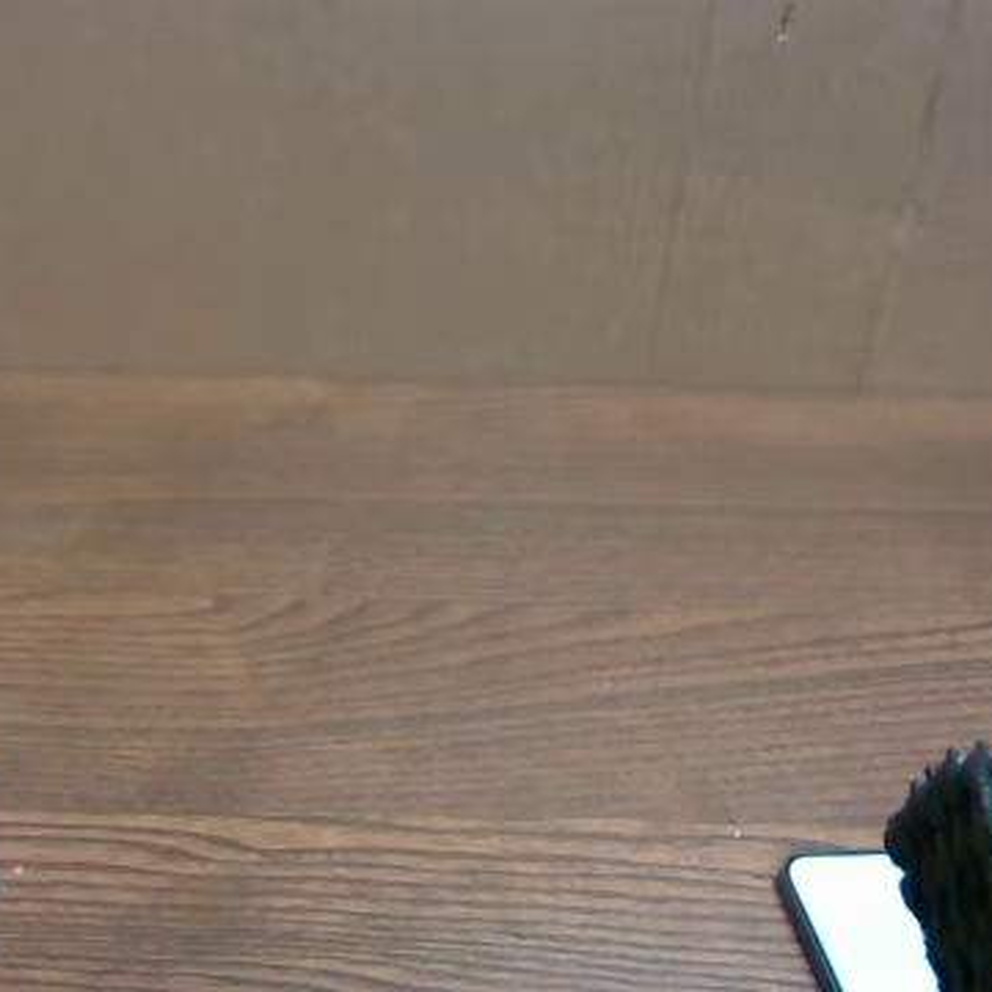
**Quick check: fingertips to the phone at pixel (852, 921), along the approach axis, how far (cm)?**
11.0

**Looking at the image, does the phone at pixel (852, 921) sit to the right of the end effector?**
yes

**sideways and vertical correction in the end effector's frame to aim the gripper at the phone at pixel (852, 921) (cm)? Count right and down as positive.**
[12.9, 15.5]

